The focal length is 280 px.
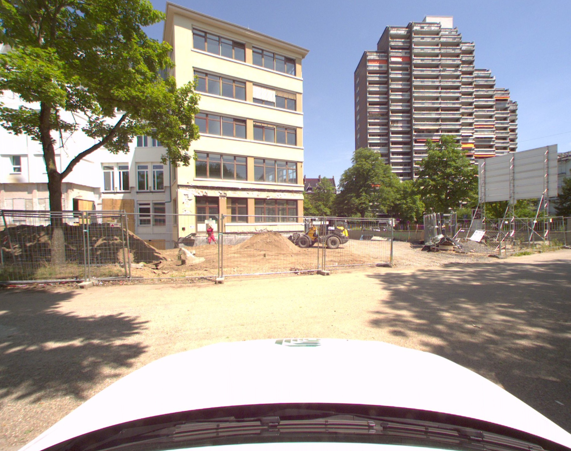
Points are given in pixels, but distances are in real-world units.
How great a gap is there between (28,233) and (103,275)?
6.08 meters

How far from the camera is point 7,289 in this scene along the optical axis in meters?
7.42

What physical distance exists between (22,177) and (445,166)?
4356 cm

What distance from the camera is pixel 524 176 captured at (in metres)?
20.1

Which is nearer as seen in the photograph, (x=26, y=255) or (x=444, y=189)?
(x=26, y=255)

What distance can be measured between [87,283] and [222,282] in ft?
11.5

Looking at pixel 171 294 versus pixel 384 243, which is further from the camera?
pixel 384 243

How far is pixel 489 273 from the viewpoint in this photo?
30.3ft

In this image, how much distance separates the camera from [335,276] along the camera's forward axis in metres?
9.14

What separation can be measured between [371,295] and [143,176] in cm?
3128

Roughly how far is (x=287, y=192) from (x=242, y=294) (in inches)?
969

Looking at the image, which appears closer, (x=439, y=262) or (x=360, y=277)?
(x=360, y=277)

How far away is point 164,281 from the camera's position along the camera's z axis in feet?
28.0

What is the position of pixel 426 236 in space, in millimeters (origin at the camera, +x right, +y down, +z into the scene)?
(11654, 871, 22737)

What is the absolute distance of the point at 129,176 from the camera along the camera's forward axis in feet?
103

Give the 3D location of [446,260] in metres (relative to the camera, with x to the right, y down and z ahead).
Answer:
(7.94, 1.68, 13.46)

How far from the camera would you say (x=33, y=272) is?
8.51 meters

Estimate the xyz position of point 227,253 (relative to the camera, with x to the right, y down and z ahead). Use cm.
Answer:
(-356, 176, 1770)

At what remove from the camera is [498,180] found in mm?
21614

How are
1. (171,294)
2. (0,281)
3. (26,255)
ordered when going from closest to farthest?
(171,294), (0,281), (26,255)

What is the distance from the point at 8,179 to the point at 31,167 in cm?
258

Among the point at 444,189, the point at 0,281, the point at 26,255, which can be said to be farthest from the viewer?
the point at 444,189

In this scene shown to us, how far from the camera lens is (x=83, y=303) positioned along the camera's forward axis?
6141mm
